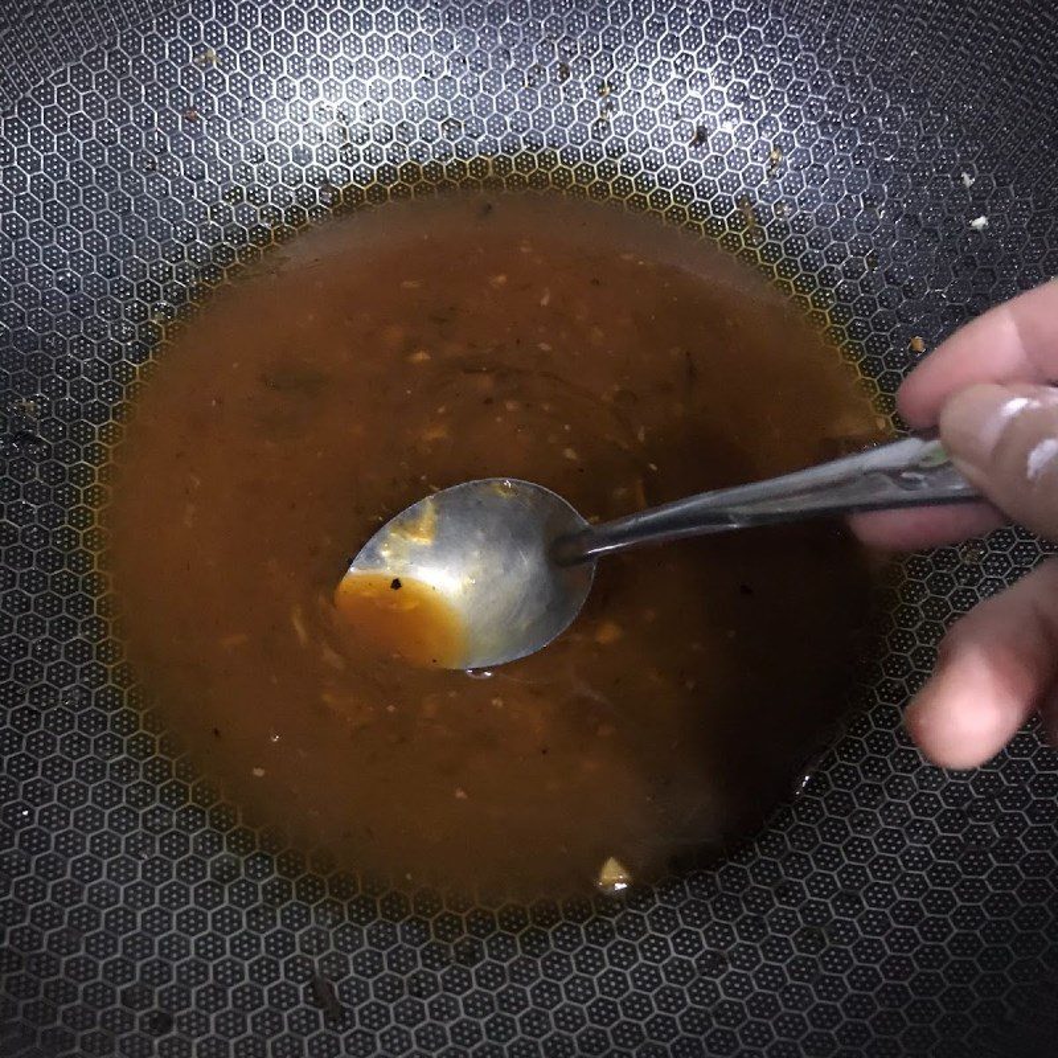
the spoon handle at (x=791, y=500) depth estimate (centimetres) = 31.6
